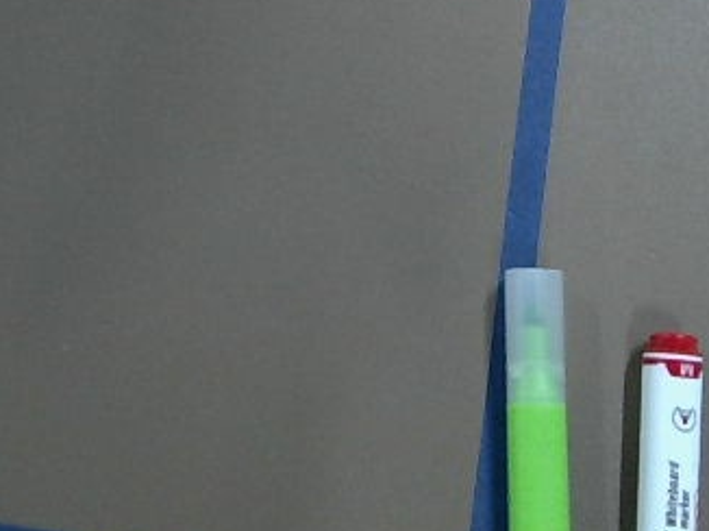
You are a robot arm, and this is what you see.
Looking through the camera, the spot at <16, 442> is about 11 inches away.
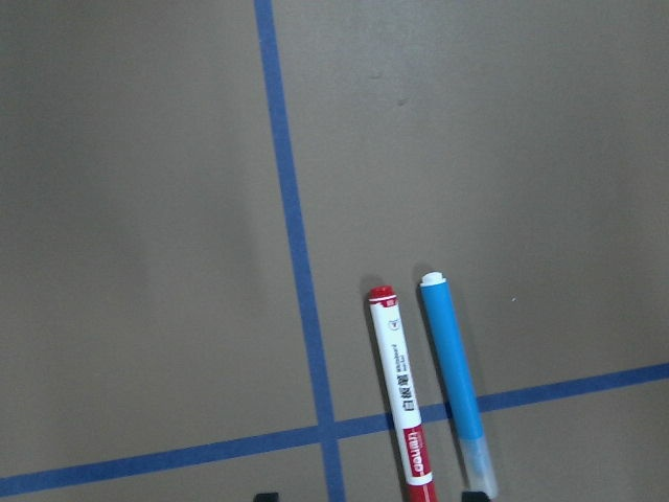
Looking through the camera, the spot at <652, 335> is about 12 inches away.
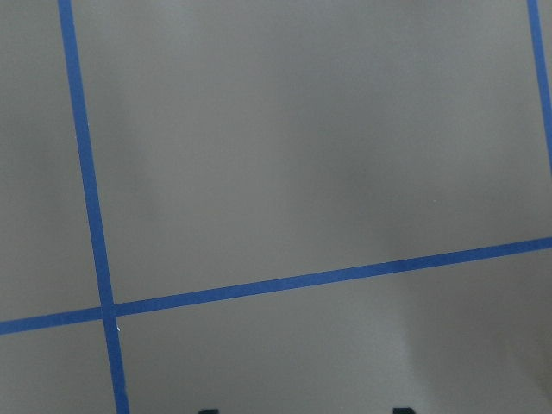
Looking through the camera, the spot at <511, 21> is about 14 inches away.
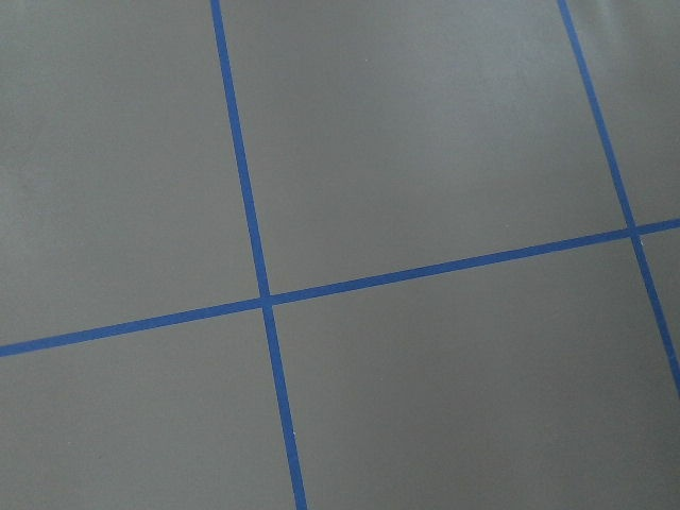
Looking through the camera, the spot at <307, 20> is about 22 inches away.
